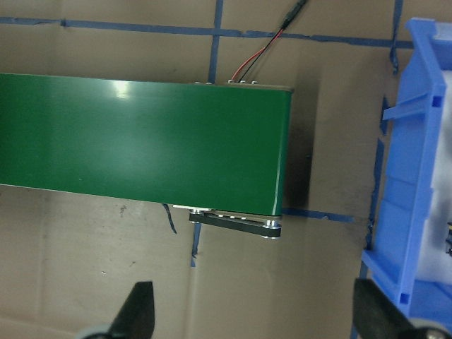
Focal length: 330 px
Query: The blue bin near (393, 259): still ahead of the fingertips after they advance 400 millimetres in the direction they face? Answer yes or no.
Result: No
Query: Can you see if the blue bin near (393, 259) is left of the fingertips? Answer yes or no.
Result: No
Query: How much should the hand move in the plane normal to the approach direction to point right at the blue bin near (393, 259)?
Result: 173 millimetres to the right and 66 millimetres down
